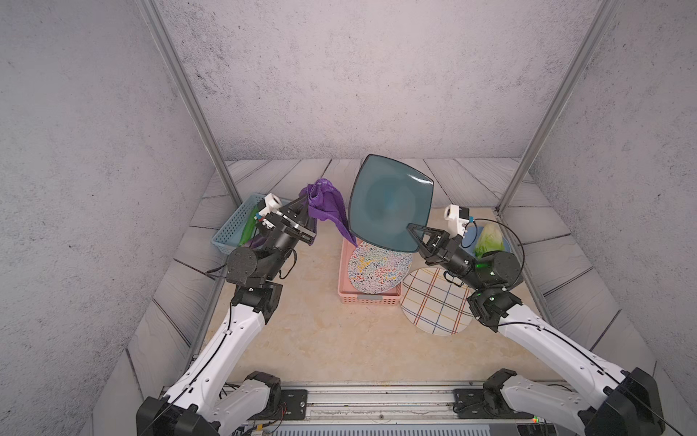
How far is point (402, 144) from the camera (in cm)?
103.0
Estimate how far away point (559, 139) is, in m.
0.926
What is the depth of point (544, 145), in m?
0.995
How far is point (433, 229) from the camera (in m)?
0.593
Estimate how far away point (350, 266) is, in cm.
104.0
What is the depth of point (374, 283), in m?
0.949
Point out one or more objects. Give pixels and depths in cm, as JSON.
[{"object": "pink perforated plastic basket", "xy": [347, 294], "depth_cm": 88.9}]
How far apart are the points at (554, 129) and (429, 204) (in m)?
0.681
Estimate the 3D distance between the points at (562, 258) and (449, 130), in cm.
57.6
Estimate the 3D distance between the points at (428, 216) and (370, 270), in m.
0.436
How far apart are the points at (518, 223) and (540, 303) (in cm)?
37.5
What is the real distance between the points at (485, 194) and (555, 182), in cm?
30.0
